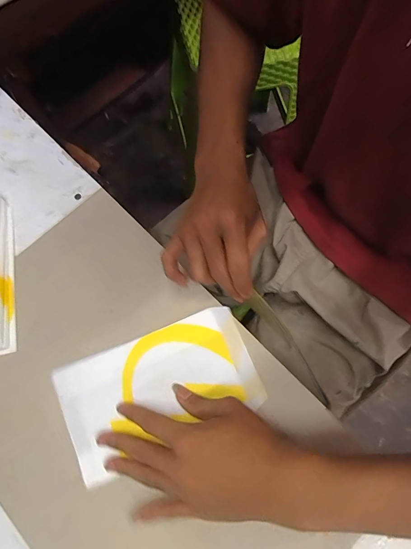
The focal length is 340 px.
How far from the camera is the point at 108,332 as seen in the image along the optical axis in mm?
361

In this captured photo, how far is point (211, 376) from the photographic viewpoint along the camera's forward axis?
350 millimetres

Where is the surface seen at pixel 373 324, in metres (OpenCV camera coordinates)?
(0.207, 0.062, 0.425)

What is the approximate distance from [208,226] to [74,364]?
0.194 meters

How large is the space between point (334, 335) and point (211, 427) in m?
0.225

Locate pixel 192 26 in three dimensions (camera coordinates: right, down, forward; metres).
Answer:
(-0.031, -0.571, 0.793)

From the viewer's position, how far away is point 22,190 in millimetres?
416

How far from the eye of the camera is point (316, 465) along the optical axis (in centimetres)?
25.4

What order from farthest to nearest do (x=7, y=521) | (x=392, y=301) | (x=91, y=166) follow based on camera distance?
1. (x=91, y=166)
2. (x=392, y=301)
3. (x=7, y=521)

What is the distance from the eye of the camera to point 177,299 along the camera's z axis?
372mm

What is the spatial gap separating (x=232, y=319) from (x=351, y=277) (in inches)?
6.59

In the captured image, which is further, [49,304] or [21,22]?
[21,22]

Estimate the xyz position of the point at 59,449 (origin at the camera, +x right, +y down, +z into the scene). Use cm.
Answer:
(-14.2, 17.1, 33.6)

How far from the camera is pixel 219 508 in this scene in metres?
0.272

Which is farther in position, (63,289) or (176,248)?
(63,289)

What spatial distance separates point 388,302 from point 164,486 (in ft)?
1.057

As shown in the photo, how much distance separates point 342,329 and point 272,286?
98mm

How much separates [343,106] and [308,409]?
0.917 feet

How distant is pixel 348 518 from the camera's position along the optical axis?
0.813 feet

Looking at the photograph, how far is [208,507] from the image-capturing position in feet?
0.906

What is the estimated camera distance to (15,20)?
1.394 ft

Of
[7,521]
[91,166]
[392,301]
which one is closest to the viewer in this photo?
[7,521]
